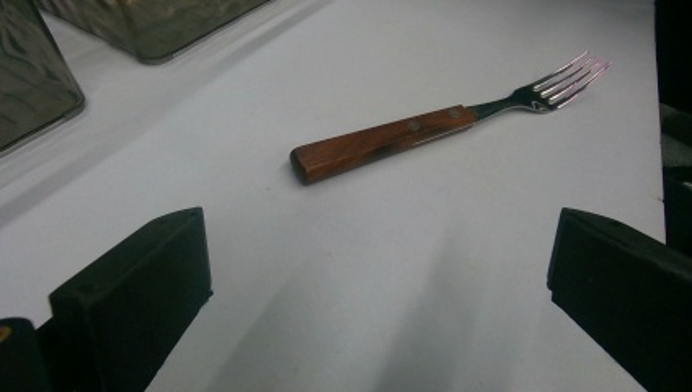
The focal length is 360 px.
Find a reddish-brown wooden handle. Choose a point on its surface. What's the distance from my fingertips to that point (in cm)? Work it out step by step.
Where the fingertips would meet: pixel (376, 219), depth: about 11.4 cm
Reddish-brown wooden handle: pixel (323, 159), depth: about 15.3 cm
Ahead = object depth - fingertip depth = 15.3 - 11.4 = 3.9 cm
Right of the fingertips: about -1.9 cm
Down from the fingertips: about -2.3 cm
Distance = sqrt(ahead^2 + right^2 + down^2) = sqrt(3.9^2 + (-1.9)^2 + (-2.3)^2) = 4.9 cm
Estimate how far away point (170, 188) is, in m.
0.14
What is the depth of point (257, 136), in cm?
16.9
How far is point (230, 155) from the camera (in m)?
0.16
